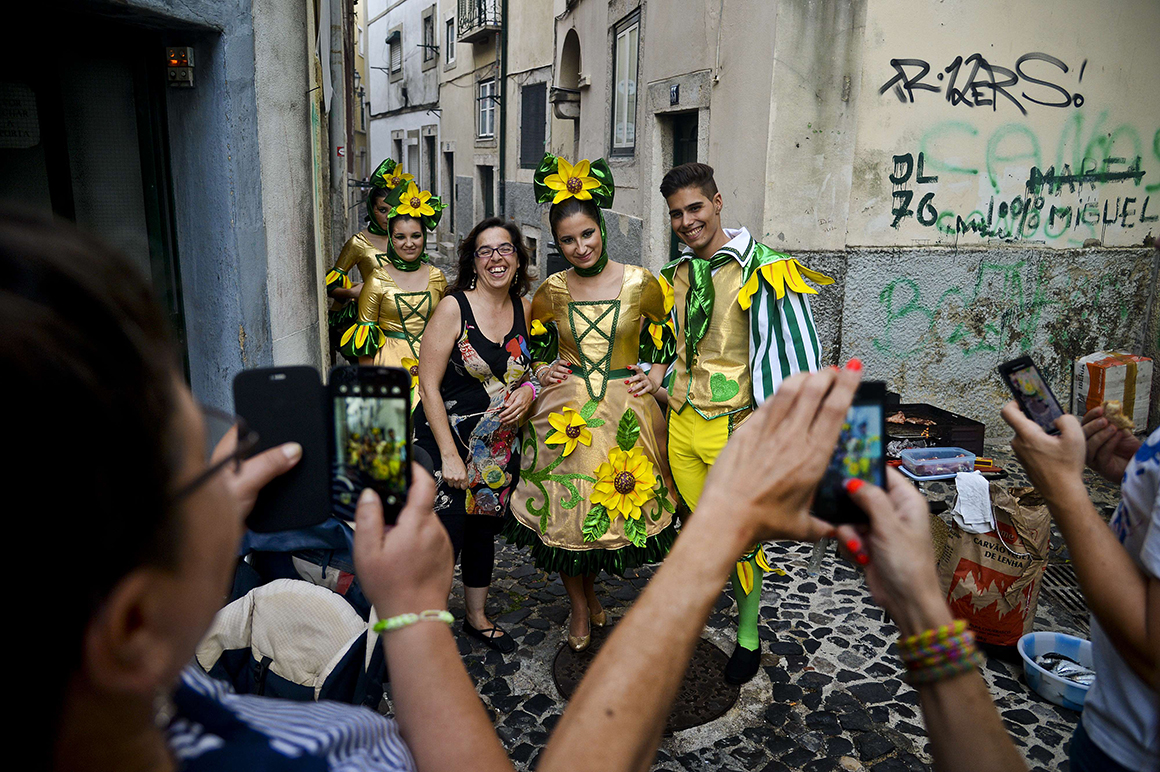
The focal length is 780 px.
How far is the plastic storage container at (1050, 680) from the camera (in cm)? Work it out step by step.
Edges: (1057, 632), (1057, 704)
Actual size ≈ 29.0 cm
Apparent size = 704 - 632 = 72 px
Depth = focal length × actual size / apparent size = 780 × 29.0 / 72 = 314.2 cm
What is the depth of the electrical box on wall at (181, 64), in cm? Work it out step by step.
Edges: (180, 46), (180, 87)
Actual size ≈ 18.5 cm
Apparent size = 87 - 46 = 41 px
Depth = focal length × actual size / apparent size = 780 × 18.5 / 41 = 352.0 cm
